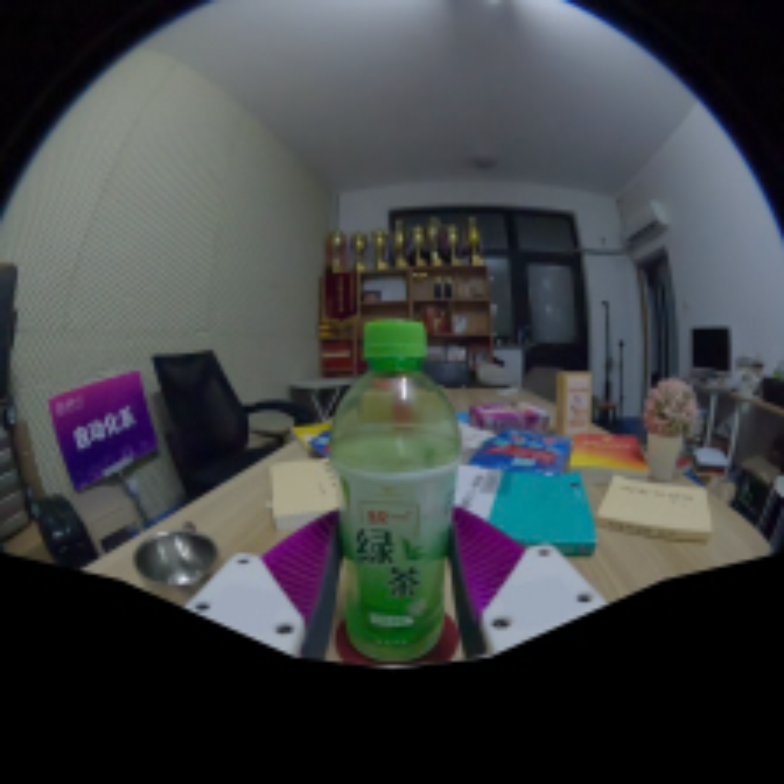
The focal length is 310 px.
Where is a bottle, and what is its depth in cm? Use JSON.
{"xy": [393, 491], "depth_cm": 10.4}
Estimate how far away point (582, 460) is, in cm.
44.2
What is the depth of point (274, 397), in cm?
238.7
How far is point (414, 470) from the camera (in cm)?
10.4
